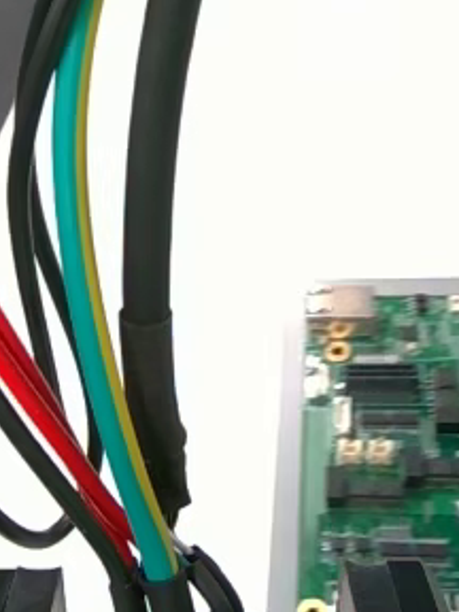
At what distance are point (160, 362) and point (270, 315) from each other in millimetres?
453

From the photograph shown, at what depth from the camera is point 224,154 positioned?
0.655 m

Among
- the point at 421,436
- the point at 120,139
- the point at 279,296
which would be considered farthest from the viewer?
the point at 120,139

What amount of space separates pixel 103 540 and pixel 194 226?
0.514 metres

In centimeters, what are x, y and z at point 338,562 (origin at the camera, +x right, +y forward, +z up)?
(3.4, 27.3, -8.0)

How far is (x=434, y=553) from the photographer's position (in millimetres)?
271

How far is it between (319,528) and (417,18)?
59.2 cm

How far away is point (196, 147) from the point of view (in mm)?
663

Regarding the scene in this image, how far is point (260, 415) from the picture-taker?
0.498 metres

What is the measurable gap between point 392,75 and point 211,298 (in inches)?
10.89

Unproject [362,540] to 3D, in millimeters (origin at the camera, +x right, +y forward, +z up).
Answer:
(43, 278, -75)

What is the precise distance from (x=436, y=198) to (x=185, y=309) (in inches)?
7.76

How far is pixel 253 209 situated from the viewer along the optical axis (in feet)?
1.997

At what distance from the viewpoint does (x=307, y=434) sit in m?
0.304

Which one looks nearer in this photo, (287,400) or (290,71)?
(287,400)

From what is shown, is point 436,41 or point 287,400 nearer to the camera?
point 287,400

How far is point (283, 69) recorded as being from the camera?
2.363ft

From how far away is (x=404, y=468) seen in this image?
0.291 m

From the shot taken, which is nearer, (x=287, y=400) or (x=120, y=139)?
(x=287, y=400)

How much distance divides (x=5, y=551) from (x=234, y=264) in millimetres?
234

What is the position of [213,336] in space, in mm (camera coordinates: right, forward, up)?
(-10, 539, -18)

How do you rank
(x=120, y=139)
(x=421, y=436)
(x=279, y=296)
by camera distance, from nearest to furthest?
(x=421, y=436) < (x=279, y=296) < (x=120, y=139)

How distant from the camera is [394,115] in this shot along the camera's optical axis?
2.152 ft
